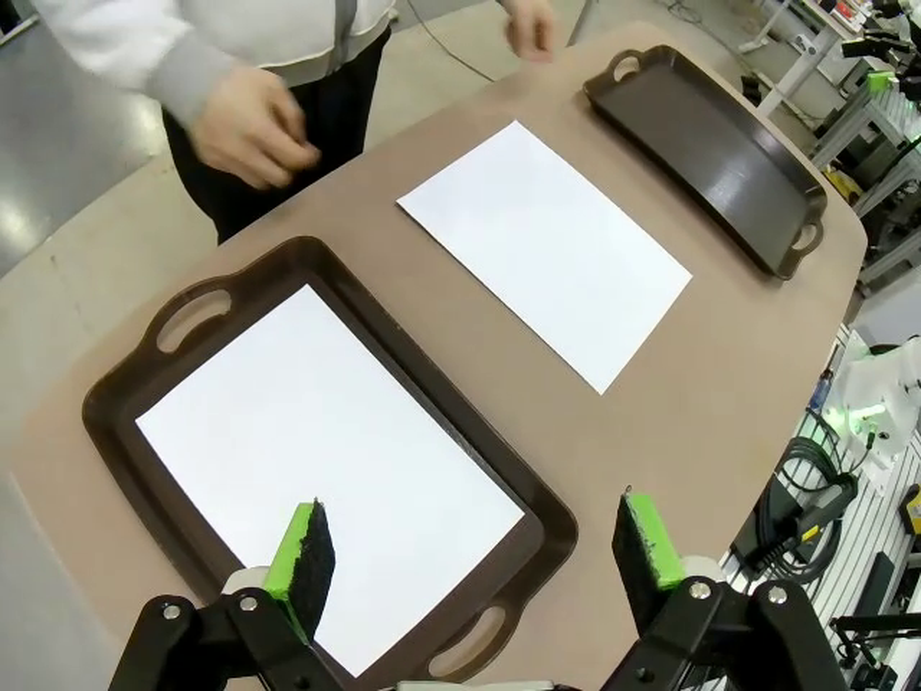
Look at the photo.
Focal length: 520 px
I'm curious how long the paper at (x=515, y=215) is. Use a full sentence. Along its longest axis, the paper at (x=515, y=215) measures 294 mm.
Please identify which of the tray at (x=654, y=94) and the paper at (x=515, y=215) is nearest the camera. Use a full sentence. Looking at the tray at (x=654, y=94) and the paper at (x=515, y=215), the camera sits closer to the paper.
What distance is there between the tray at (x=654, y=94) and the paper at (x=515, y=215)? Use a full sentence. The segment joining the tray at (x=654, y=94) and the paper at (x=515, y=215) has a length of 371 mm.
